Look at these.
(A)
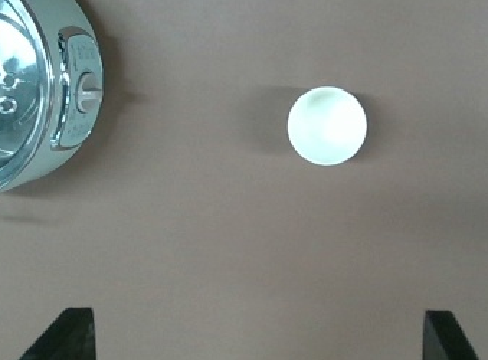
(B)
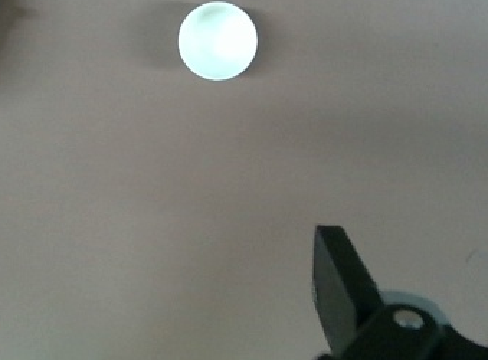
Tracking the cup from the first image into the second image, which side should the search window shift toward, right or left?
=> left
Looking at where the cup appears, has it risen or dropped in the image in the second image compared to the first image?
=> risen
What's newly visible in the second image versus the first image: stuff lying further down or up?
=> down
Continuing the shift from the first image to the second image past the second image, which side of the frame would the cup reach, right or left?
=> left
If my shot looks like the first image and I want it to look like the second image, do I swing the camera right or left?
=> right
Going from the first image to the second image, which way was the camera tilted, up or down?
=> down
